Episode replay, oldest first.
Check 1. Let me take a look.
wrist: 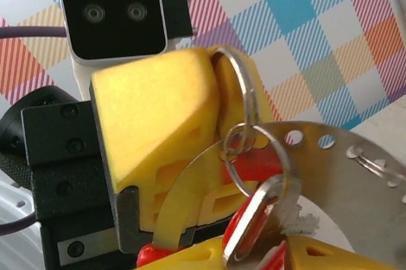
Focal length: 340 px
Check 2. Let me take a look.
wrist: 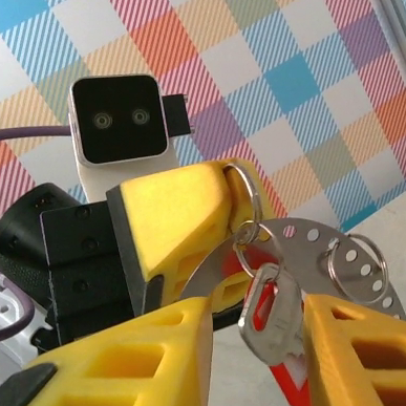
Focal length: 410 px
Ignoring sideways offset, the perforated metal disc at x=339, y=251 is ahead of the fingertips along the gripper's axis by 32 millimetres.
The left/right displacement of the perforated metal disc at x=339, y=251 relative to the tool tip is 25 millimetres right.
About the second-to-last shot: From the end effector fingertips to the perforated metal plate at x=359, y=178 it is 35 millimetres.
